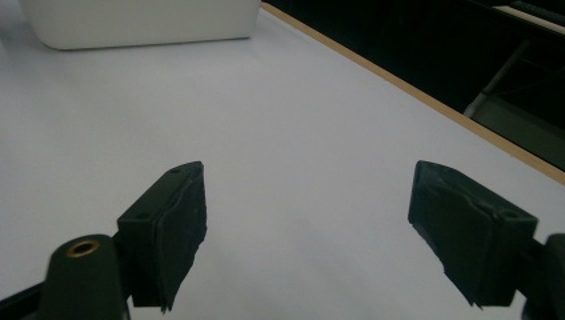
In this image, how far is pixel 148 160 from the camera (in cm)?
21.8

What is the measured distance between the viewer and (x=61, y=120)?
22.5 cm

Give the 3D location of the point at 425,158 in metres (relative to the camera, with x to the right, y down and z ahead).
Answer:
(0.157, -0.002, 0.316)

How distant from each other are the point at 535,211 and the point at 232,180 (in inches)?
11.92

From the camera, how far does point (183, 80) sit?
12.23 inches

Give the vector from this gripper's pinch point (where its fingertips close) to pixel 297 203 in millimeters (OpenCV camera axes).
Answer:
(3, 27, 111)

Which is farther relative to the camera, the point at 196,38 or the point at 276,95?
the point at 196,38

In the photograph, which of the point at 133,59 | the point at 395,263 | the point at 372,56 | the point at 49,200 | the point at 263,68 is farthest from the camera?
the point at 372,56

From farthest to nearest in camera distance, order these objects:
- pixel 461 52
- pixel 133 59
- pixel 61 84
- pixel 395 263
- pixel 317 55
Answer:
pixel 461 52 > pixel 317 55 > pixel 133 59 > pixel 61 84 > pixel 395 263

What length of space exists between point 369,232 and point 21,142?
0.26 metres

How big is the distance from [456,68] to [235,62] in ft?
5.80

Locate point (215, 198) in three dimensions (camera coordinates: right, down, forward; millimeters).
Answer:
(-48, 27, 208)

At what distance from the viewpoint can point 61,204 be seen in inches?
6.92

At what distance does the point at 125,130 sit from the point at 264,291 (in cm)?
16.9

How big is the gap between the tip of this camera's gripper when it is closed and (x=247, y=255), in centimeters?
9.3

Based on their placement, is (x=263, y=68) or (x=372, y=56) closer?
(x=263, y=68)

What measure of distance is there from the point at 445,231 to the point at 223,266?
13.0 centimetres

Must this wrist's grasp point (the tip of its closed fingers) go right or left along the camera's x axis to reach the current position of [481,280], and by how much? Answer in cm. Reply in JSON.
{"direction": "right", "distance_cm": 3.9}

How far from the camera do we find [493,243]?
65 mm

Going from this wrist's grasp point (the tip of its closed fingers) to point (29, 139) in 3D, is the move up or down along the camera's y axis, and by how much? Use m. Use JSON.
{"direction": "up", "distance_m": 0.021}

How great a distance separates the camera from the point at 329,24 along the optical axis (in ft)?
5.05

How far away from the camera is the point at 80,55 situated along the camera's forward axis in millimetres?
298

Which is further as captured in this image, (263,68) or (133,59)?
(263,68)

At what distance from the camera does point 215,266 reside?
172mm

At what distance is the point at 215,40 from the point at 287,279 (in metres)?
0.34

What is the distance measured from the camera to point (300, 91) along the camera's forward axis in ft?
1.18

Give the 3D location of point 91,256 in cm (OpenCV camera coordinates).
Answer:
(-4.0, 2.0, 6.0)
